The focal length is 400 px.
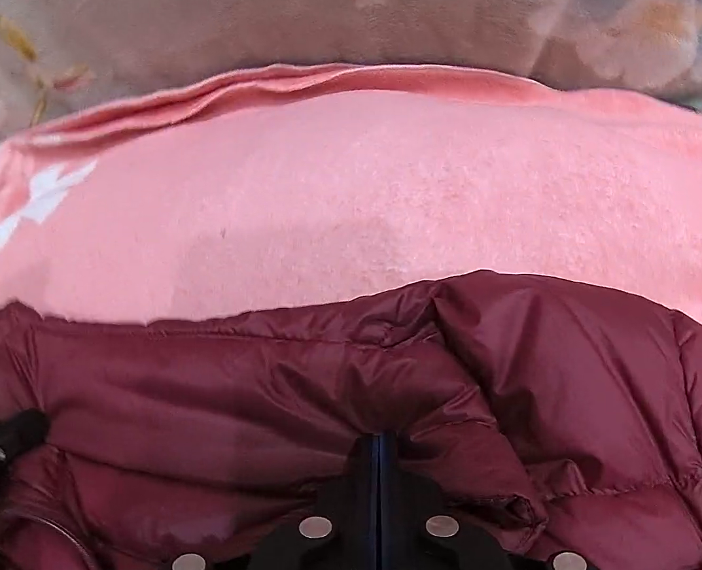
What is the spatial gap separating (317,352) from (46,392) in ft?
0.416

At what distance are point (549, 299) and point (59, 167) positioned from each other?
1.260 ft

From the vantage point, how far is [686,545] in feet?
0.197

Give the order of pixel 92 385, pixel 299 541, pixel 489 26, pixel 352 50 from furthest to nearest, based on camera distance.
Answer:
pixel 352 50, pixel 489 26, pixel 92 385, pixel 299 541

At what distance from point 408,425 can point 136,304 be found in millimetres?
132

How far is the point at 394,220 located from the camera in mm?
156

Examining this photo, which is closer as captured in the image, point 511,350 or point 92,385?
point 511,350

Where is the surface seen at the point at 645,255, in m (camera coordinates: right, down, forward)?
(0.116, -0.017, 0.132)

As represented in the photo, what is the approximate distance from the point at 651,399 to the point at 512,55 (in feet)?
0.788

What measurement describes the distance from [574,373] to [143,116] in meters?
0.328

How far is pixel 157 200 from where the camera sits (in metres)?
0.211

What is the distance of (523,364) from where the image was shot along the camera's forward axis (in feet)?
0.322

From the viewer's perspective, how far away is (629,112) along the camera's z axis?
218mm

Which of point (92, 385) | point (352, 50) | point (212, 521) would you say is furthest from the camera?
point (352, 50)

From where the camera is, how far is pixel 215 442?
113mm

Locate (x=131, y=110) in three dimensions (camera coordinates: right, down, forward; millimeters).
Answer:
(-174, -145, 267)

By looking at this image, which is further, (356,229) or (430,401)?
(356,229)

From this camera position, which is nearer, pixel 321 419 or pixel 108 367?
pixel 321 419

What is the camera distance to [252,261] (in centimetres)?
16.2

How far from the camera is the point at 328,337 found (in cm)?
12.3

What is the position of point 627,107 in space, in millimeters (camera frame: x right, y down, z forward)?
(190, -137, 222)

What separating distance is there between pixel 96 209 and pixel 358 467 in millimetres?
235

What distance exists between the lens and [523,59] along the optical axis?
0.233 metres
